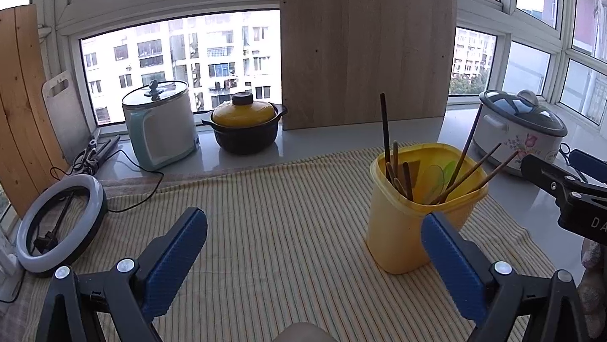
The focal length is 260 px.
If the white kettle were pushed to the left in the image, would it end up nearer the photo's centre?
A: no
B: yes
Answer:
A: no
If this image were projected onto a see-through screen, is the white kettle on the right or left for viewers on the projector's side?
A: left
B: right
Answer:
A: left
